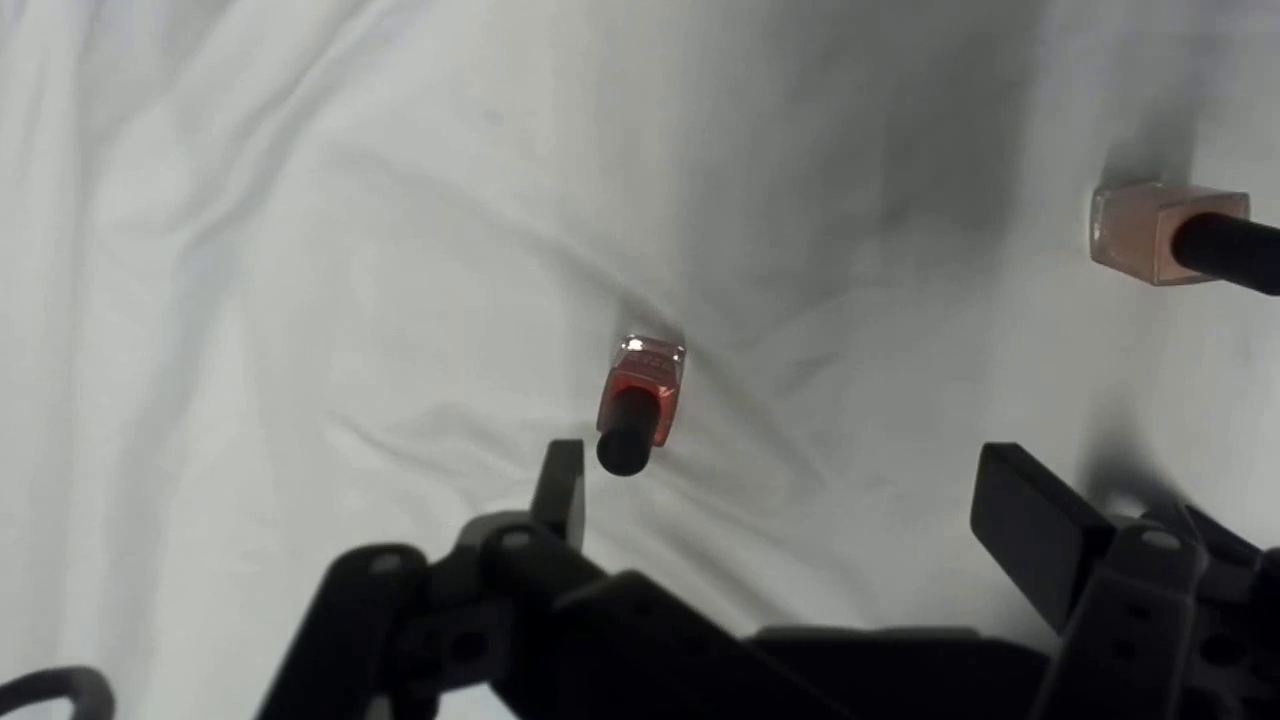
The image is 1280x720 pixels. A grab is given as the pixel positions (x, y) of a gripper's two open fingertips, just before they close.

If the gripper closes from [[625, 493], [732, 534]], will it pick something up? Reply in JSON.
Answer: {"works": false, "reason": "misses"}

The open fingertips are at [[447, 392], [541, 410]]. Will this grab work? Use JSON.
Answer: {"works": false, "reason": "misses"}

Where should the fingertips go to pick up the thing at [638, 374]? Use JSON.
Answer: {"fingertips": [[572, 397], [685, 434]]}

